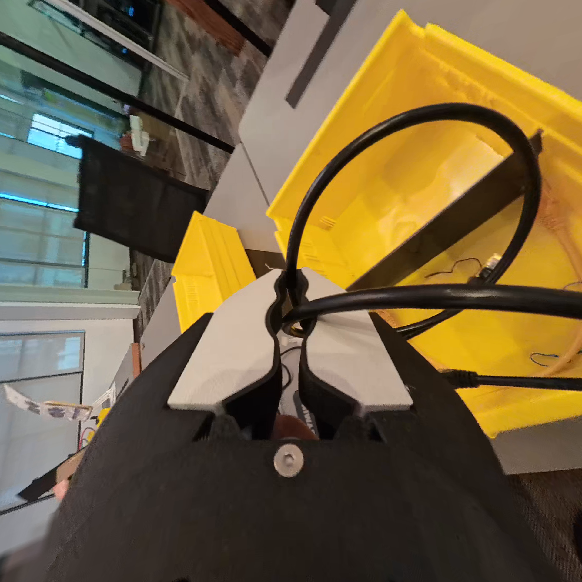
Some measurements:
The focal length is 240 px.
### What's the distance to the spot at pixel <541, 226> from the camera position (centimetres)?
19.8

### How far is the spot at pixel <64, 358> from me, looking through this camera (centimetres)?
384.2

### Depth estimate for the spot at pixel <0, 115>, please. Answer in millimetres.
4076

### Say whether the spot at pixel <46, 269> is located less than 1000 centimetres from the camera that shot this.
Yep.

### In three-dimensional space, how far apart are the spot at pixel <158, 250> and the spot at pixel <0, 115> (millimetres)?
5785

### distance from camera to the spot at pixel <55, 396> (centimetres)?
353.6

